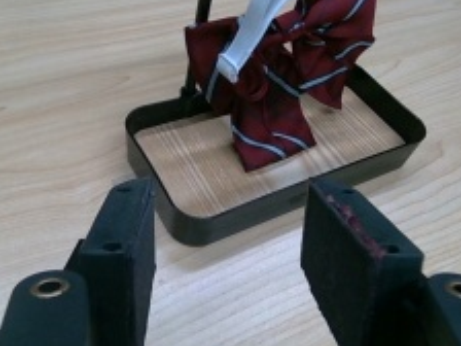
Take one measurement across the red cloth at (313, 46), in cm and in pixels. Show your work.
Actual size ≈ 11.9 cm
Opposite edges: (215, 109), (373, 9)
Size in the image = √((373 − 215)² + (109 − 9)²) = 187 px
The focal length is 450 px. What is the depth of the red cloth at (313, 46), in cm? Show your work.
Depth = focal length × actual size ÷ size in the image = 450 × 11.9 ÷ 187 = 28.6 cm
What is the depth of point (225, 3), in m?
0.45
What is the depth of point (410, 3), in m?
0.50
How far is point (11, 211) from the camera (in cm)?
26.9
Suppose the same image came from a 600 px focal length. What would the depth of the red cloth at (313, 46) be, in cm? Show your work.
Depth = focal length × actual size ÷ size in the image = 600 × 11.9 ÷ 187 = 38.2 cm
